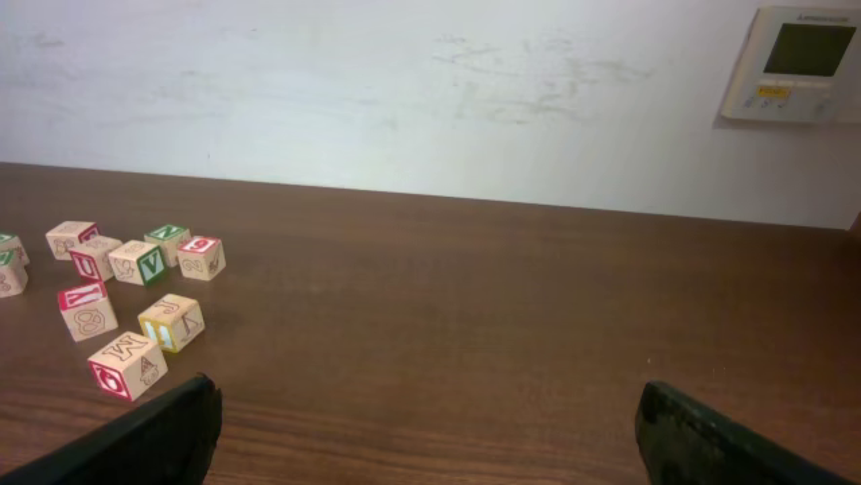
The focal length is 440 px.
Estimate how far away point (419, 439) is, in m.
0.283
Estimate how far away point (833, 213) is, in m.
0.602
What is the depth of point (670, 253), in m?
0.525
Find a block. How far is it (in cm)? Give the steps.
Position in the image: (127, 364)
Opposite edges: (111, 341), (145, 390)
Apparent size = sqrt((145 - 111)^2 + (390 - 341)^2) = 60 px
Real size: about 4.1 cm
Depth = focal length * real size / apparent size = 440 * 4.1 / 60 = 30.1 cm
